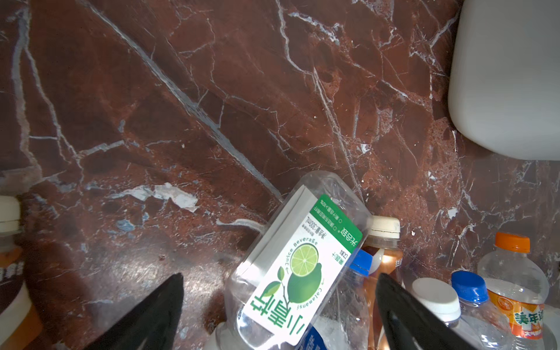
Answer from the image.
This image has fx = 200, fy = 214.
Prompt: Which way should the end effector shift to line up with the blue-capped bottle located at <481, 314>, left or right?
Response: Should be right.

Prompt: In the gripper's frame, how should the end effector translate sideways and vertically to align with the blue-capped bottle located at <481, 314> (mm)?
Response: You'd move 222 mm right and 135 mm down.

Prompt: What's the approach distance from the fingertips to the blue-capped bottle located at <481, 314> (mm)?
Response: 63 mm from the fingertips.

